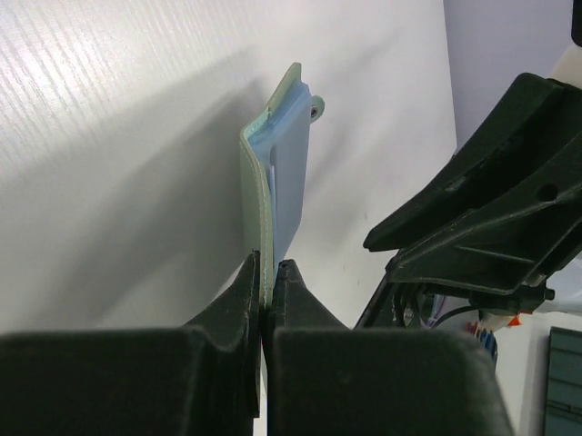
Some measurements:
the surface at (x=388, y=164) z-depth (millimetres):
411
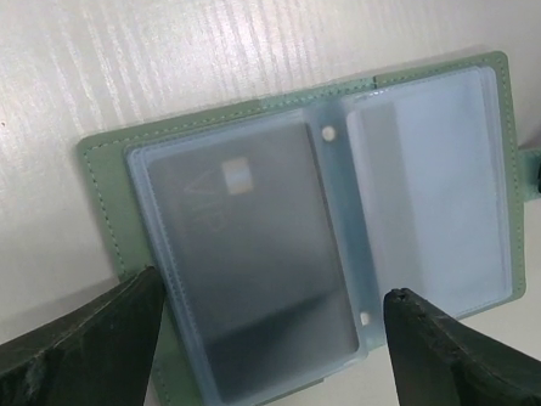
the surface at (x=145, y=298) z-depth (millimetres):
136
